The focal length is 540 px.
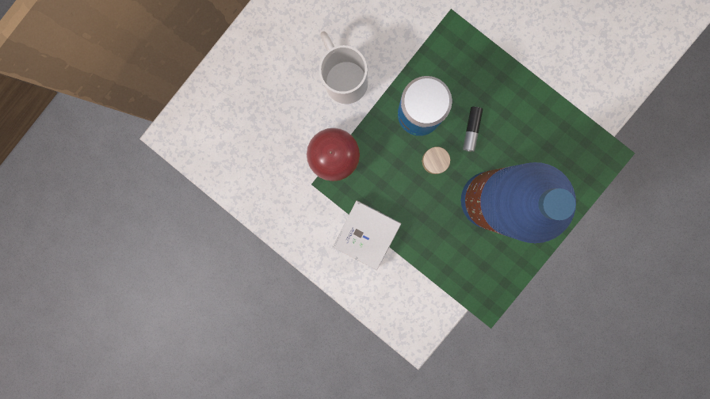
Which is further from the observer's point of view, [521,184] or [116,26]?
[116,26]

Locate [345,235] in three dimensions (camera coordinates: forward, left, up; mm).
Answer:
(799, 14, -53)

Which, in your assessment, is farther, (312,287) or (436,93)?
(312,287)

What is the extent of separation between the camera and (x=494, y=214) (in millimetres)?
593

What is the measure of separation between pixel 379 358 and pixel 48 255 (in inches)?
39.41

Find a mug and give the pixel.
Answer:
(343, 72)

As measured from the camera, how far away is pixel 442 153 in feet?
2.62

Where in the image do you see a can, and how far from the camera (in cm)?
(424, 105), 69.9 cm

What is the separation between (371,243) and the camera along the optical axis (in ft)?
2.62

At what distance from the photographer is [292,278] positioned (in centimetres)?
153.7

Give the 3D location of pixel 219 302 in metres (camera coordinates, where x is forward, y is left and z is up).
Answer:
(1.547, 0.390, -0.297)

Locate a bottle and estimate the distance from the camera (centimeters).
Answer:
(521, 202), 55.0 centimeters

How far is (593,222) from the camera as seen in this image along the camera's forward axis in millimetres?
1501

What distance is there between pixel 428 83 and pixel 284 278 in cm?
96.6

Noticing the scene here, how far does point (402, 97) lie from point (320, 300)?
0.95 m

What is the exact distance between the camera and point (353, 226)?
2.618 ft

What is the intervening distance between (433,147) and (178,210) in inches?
38.63

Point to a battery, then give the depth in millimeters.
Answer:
(472,129), 799 millimeters

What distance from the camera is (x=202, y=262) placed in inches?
60.91

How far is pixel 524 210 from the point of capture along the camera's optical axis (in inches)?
21.55
